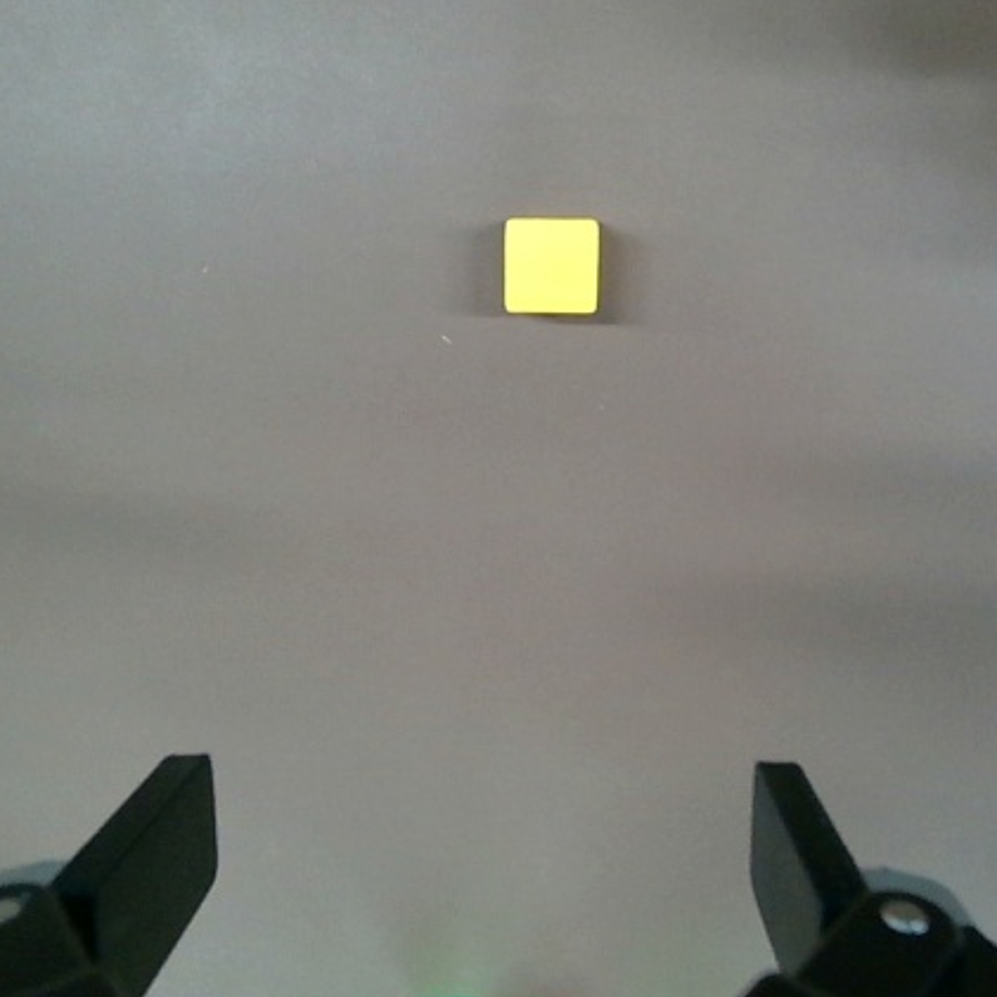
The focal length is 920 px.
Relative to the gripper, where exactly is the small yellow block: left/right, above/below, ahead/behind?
right: 0.013 m, up: 0.127 m, forward: 0.340 m
